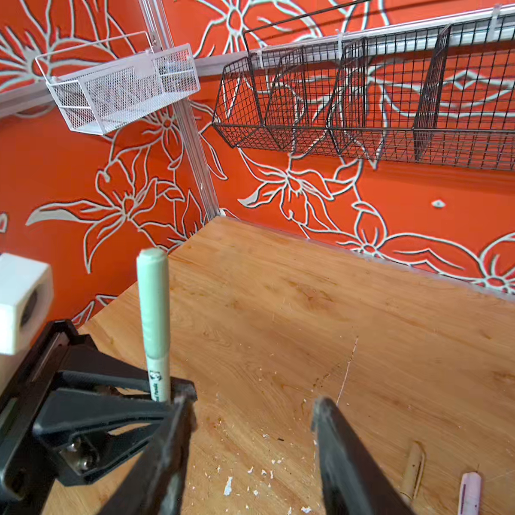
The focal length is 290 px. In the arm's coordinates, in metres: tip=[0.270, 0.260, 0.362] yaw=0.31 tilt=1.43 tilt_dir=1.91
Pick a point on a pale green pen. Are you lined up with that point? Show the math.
Pale green pen: at (152, 260)
Where the gripper would land if it went straight down: below the image
Offset right in the image ≈ -0.034 m
Offset up in the image ≈ 0.048 m
Image right, in the arm's axes = (cos(yaw), sin(yaw)) = (cos(0.31), sin(0.31)) = (0.952, 0.305)
Image up, in the arm's axes = (-sin(yaw), cos(yaw)) = (-0.305, 0.952)
Move = offset right × image right + offset up × image up = -0.034 × (0.952, 0.305) + 0.048 × (-0.305, 0.952) = (-0.047, 0.035) m
New position = tip + move = (0.270, 0.260) + (-0.047, 0.035) = (0.223, 0.295) m
Distance to move = √((-0.047)² + 0.035²) = 0.059 m
Lined up (within 0.02 m)? 0.059 ≥ 0.02, so no
